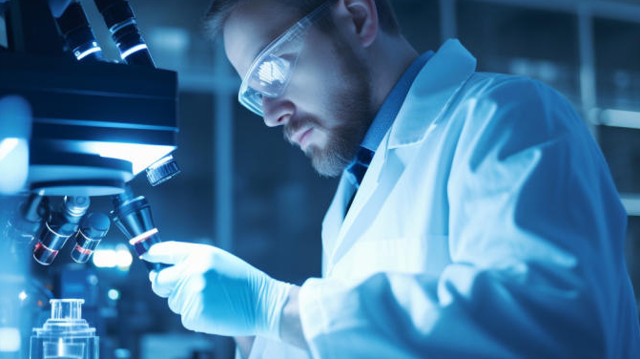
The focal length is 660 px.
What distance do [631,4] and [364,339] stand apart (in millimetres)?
4565

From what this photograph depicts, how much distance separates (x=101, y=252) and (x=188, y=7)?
2990 millimetres

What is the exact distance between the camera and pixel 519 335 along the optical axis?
2.86 feet

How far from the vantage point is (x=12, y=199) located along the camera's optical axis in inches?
34.0

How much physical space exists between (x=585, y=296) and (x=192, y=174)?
10.8ft

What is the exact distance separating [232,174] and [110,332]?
192cm

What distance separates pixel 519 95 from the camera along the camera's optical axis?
1.12m

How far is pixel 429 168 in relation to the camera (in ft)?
4.03

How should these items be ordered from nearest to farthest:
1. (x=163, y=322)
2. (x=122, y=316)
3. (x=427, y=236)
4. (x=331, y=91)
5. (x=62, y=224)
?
(x=62, y=224) → (x=427, y=236) → (x=331, y=91) → (x=122, y=316) → (x=163, y=322)

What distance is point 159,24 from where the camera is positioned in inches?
156

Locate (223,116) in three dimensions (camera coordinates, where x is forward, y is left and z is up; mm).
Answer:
(3789, 559, 362)

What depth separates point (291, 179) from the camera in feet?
13.3

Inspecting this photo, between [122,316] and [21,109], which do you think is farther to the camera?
[122,316]

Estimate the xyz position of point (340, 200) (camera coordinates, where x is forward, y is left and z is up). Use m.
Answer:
(1.73, -0.05, -0.05)

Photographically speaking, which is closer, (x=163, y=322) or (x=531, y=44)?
(x=163, y=322)

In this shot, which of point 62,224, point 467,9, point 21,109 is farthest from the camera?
point 467,9

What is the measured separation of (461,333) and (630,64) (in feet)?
15.1

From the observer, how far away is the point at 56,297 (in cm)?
147

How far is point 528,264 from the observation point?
0.91 metres

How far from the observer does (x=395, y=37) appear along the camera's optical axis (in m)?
1.56

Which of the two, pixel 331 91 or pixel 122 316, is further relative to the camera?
pixel 122 316

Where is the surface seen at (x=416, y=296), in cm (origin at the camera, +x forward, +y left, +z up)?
(89, -13, -16)

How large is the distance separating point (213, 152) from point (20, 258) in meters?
2.94
